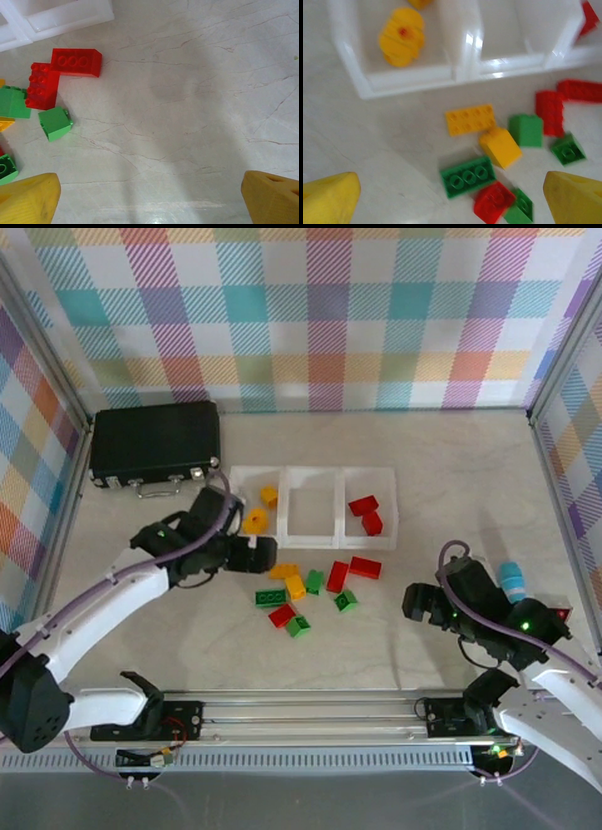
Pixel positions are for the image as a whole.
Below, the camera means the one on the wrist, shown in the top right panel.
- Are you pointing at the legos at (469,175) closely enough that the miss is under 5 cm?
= no
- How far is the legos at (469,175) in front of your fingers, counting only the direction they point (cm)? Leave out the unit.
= 9.9
